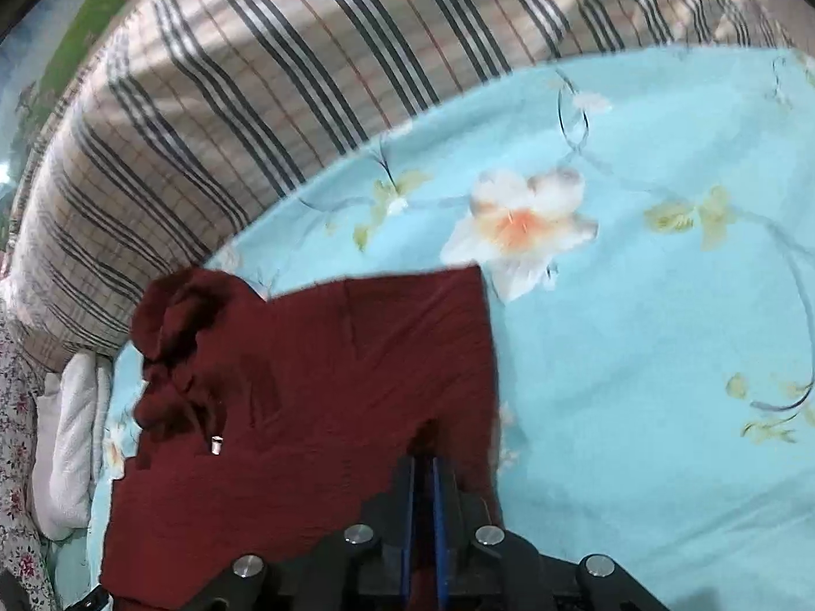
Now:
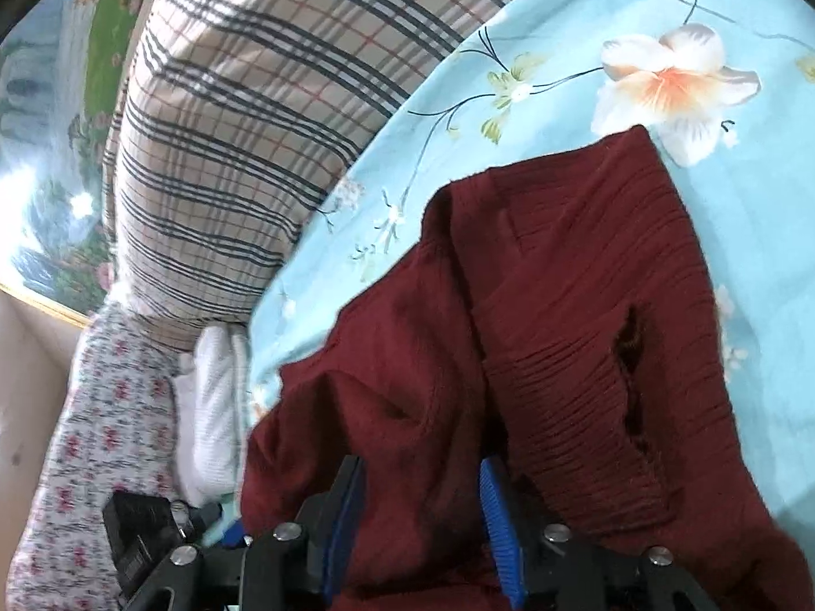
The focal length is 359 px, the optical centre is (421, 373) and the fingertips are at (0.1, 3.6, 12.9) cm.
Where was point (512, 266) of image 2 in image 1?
[346, 366]
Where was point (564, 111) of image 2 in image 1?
[424, 234]
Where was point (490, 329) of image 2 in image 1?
[318, 416]
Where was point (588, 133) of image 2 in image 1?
[436, 259]
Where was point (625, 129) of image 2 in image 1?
[463, 264]
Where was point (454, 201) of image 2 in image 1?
[312, 300]
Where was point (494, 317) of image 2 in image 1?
[324, 407]
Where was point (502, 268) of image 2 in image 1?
[338, 366]
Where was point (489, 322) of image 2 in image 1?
[319, 409]
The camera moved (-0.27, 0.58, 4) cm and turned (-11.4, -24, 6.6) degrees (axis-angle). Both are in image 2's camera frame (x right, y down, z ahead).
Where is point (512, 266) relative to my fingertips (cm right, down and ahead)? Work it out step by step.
Same point in image 1: (346, 366)
Lens distortion: too large to triangulate
Depth by eye ≈ 16.6 cm
Right of the camera ≈ 4.4 cm
Down from the camera ≈ -5.2 cm
From the fingertips = (right, down, depth) − fingertips = (4.4, -5.2, 16.6) − (0.1, 3.6, 12.9) = (4.3, -8.8, 3.7) cm
Between the fingers? no
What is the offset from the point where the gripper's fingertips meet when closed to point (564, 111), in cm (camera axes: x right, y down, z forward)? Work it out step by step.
Same point in image 1: (424, 234)
Lens distortion: too large to triangulate
Depth by eye ≈ 14.7 cm
Right of the camera ≈ 7.9 cm
Down from the camera ≈ -14.5 cm
From the fingertips = (right, down, depth) − fingertips = (7.9, -14.5, 14.7) − (0.1, 3.6, 12.9) = (7.8, -18.1, 1.8) cm
Between the fingers? no
